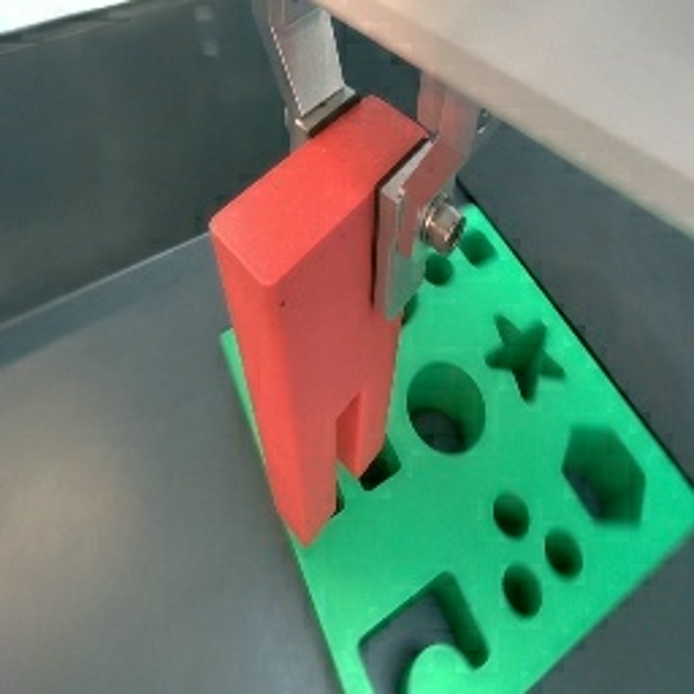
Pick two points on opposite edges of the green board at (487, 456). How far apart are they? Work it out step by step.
Physical size ≈ 23.1 cm
Edge pixels: (311, 592), (601, 369)
Apparent size = √((601 − 311)² + (592 − 369)²) = 366 px
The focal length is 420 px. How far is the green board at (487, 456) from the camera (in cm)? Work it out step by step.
Depth = focal length × physical size ÷ apparent size = 420 × 23.1 ÷ 366 = 26.5 cm
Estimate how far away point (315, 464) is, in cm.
17.9
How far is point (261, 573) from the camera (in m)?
0.28
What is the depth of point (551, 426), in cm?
28.0
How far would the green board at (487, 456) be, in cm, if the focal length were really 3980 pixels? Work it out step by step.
Depth = focal length × physical size ÷ apparent size = 3980 × 23.1 ÷ 366 = 251.2 cm
